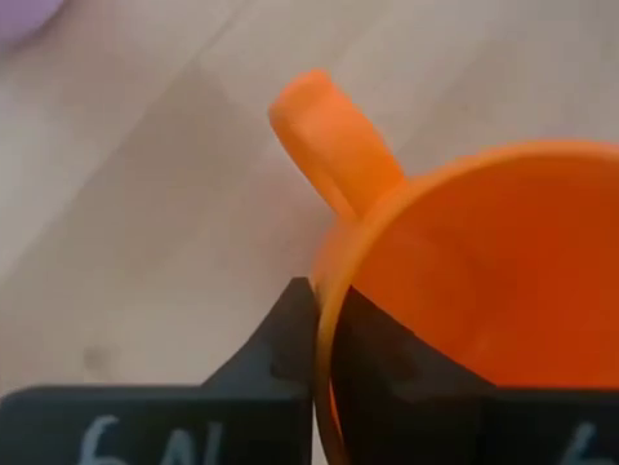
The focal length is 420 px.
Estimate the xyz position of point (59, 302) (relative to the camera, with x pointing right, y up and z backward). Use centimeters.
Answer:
(-10.0, -2.8, -15.9)

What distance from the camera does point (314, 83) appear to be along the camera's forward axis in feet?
0.39

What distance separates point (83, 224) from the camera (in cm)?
15.9

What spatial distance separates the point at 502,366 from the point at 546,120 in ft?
0.38

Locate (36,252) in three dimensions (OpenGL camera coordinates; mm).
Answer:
(-108, -8, -155)

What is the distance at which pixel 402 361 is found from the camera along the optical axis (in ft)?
0.22

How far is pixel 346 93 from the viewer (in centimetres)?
17.8

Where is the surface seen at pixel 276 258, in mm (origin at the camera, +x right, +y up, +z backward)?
(-14, -11, -177)

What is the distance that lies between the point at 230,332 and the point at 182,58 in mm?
114

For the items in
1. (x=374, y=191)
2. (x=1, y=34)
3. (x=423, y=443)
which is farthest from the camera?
(x=1, y=34)

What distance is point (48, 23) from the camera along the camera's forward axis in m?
0.15

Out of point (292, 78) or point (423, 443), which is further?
point (292, 78)

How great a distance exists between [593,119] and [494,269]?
110 mm

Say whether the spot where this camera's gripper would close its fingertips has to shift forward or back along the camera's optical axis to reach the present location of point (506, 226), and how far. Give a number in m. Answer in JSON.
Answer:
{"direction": "forward", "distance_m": 0.025}

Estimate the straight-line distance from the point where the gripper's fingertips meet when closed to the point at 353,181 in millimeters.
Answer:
34

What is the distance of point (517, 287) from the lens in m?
0.15

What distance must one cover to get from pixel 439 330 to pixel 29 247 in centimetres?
16.1

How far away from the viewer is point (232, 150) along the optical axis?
0.17m

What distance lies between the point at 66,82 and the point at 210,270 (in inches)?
3.66

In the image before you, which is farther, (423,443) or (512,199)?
(512,199)

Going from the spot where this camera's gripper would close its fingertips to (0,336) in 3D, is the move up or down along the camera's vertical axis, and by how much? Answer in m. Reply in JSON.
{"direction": "down", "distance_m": 0.023}

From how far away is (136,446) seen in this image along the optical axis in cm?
3.4

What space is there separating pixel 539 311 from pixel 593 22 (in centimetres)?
14.4

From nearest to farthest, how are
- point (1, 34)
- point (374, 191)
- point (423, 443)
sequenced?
1. point (423, 443)
2. point (374, 191)
3. point (1, 34)

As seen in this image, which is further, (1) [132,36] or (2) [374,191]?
(1) [132,36]

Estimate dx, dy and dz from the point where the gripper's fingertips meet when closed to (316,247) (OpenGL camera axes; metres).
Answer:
(0.003, 0.012, -0.071)

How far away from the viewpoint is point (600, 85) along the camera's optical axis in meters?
0.20
